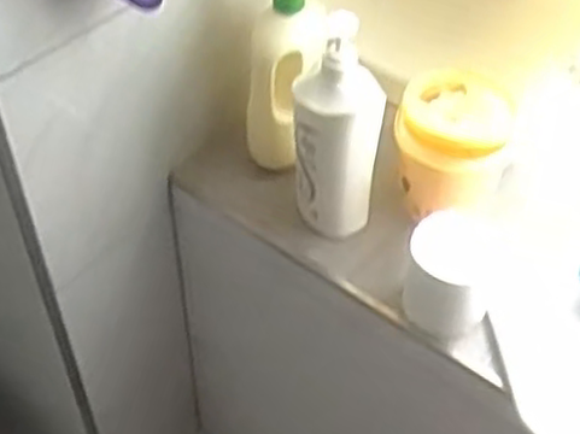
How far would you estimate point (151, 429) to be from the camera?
4.860 ft

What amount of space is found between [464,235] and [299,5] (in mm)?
314

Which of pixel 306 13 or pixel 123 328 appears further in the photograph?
pixel 123 328

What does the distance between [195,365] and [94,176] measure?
0.52 metres

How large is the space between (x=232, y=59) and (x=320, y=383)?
1.864 feet

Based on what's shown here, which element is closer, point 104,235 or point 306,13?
point 306,13

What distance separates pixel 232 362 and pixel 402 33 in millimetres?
584

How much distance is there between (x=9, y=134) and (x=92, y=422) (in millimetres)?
608

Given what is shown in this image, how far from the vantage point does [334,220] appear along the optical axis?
1029 mm

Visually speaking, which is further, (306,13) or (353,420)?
(353,420)

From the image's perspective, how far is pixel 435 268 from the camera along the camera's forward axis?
2.995 ft

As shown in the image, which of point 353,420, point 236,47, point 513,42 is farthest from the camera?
point 353,420

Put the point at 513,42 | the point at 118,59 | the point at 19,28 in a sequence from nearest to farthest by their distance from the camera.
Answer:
the point at 19,28
the point at 118,59
the point at 513,42

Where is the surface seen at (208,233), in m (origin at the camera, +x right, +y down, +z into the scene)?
(-0.111, 0.023, 1.235)

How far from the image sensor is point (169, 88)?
104.4 cm

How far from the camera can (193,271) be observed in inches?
50.76

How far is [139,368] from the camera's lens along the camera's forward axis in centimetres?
134.1

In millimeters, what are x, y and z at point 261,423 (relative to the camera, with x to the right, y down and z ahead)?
(-48, 344, 1476)

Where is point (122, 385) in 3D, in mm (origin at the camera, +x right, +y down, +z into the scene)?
(-245, 248, 1327)

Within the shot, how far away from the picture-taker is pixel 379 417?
4.502 ft

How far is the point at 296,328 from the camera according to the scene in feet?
4.43

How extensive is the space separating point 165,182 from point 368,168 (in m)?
0.28

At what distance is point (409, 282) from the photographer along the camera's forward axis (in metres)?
0.98
